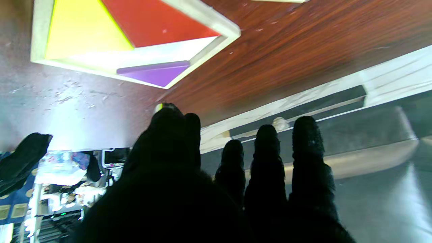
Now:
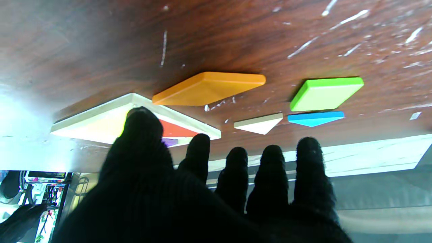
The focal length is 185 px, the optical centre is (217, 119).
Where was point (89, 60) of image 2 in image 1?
out of view
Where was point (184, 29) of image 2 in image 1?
out of view
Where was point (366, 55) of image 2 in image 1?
out of view
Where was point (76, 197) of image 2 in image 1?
hidden
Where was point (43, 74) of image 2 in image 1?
out of view
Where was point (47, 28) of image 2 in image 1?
out of view
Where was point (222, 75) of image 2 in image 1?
out of view
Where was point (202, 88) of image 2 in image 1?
out of view
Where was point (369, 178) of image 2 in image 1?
out of view
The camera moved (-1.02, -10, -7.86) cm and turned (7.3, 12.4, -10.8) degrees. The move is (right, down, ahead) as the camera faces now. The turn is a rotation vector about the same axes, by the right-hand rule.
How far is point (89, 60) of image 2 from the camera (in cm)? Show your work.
Same point in image 1: out of view, so can't triangulate
Estimated depth: about 11.9 cm
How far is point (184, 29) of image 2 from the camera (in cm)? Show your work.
Same point in image 1: out of view, so can't triangulate
Estimated depth: about 10.3 cm
